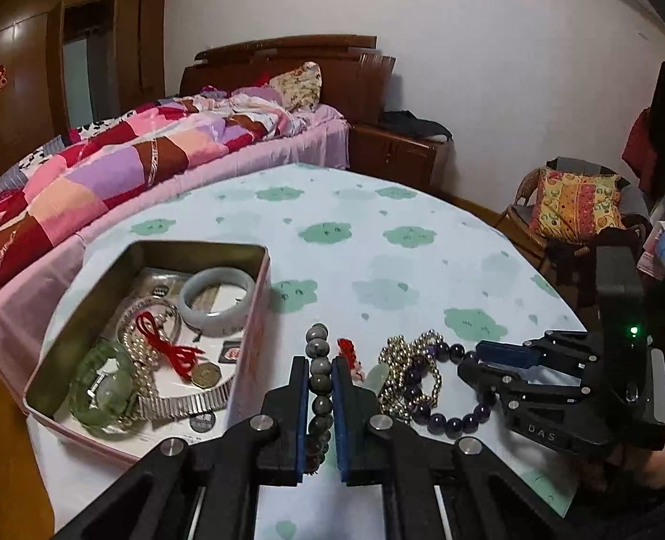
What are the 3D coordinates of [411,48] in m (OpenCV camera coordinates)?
(0.517, -1.411, 1.416)

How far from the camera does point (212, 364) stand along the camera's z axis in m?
0.196

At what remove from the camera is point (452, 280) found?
0.991 feet

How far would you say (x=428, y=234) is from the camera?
369mm

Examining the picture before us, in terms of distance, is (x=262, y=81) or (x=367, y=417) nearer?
(x=367, y=417)

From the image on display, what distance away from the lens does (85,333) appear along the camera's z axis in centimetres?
17.2

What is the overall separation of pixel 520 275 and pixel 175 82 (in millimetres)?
3646

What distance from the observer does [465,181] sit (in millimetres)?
1742

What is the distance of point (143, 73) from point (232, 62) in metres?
1.395

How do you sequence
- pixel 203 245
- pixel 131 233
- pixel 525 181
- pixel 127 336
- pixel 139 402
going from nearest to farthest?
1. pixel 139 402
2. pixel 127 336
3. pixel 203 245
4. pixel 131 233
5. pixel 525 181

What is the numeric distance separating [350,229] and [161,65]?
3683 millimetres

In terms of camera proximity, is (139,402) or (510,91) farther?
(510,91)

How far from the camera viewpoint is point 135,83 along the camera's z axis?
2172 millimetres

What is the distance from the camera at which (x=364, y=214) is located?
1.294ft

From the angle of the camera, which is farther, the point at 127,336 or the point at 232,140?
the point at 232,140

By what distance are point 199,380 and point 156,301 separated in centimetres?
10.4

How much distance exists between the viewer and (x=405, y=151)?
1480 millimetres

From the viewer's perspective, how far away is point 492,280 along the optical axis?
0.996 ft

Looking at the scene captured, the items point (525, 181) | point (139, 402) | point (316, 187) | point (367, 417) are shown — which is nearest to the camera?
point (367, 417)

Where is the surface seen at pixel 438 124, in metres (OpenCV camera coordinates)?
(0.668, -0.916, 1.586)

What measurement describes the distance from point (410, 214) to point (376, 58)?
160.5cm

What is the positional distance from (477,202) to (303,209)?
1760 millimetres

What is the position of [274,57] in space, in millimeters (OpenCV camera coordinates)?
(-401, -1583, 1711)
